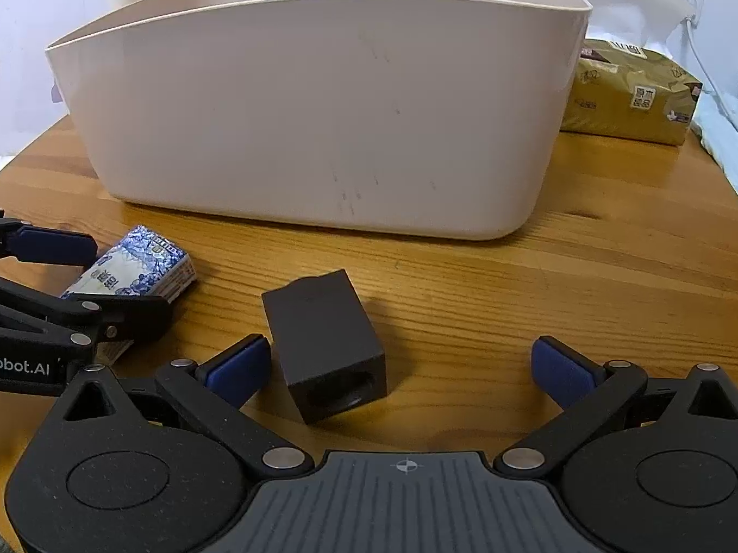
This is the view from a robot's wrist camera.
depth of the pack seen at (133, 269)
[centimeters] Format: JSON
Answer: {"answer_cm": 15.6}
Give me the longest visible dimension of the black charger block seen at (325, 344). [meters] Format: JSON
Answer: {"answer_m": 0.051}
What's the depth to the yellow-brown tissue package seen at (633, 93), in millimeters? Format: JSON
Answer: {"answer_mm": 265}
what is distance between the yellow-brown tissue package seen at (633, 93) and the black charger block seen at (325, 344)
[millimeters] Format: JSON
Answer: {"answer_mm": 289}
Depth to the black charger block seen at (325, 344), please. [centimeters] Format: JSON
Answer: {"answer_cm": 12.4}
